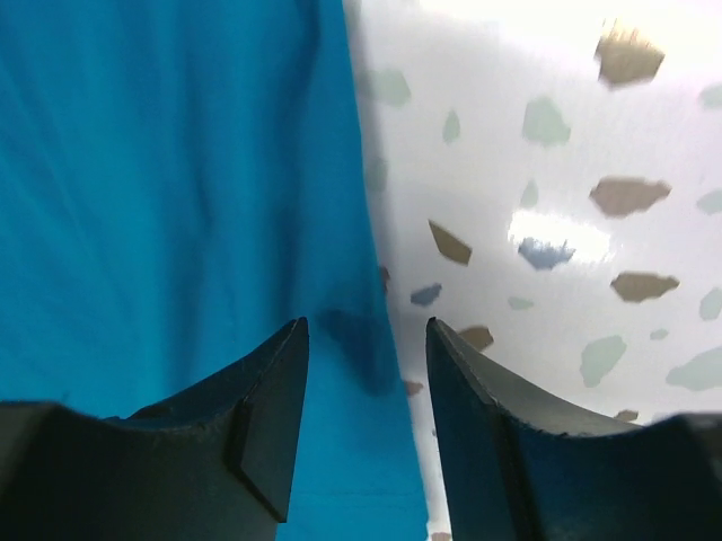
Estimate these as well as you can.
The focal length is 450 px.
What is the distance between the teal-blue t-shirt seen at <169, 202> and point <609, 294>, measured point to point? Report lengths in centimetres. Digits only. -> 14.9
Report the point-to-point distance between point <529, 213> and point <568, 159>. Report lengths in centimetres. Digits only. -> 1.9
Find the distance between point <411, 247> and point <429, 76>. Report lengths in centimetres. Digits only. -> 5.2
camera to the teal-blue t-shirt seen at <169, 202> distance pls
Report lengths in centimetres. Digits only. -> 15.1
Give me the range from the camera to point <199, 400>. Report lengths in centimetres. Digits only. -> 8.1
